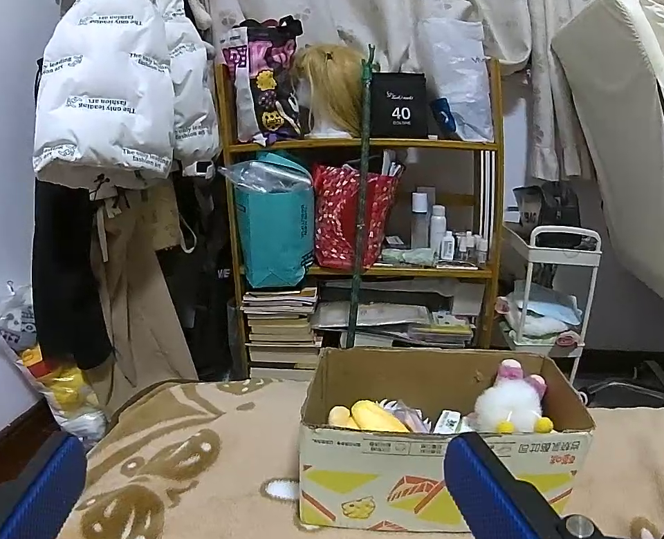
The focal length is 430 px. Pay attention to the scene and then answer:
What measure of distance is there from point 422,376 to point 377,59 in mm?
935

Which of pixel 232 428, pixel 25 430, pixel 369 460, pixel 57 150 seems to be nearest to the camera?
pixel 369 460

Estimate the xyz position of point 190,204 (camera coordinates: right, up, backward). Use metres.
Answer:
(-0.401, 0.194, -1.174)

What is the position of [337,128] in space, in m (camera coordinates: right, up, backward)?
(0.021, 0.361, -1.056)

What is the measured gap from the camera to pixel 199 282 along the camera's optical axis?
3.863 ft

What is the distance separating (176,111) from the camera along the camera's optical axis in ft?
2.784

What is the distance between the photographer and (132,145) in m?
0.699

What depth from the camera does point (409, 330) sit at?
3.723 ft

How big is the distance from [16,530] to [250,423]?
442mm

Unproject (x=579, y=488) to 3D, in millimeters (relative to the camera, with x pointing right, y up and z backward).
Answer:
(270, -214, -348)

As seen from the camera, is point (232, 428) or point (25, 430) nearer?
point (232, 428)

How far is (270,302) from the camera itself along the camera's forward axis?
108.8 cm

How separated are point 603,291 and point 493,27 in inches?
36.76

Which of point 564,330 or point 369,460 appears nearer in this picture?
point 369,460

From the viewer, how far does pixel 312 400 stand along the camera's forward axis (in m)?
0.350

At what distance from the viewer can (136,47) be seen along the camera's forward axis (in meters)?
0.704

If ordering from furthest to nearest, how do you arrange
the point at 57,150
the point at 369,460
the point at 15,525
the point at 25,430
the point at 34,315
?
the point at 25,430
the point at 34,315
the point at 57,150
the point at 369,460
the point at 15,525

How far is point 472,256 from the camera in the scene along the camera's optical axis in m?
1.127

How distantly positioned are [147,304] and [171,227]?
21.0 centimetres

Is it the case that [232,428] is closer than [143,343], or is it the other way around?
[232,428]

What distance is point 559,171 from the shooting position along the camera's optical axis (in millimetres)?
1105

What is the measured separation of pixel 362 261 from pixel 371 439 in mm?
789

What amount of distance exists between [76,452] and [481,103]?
3.574 feet
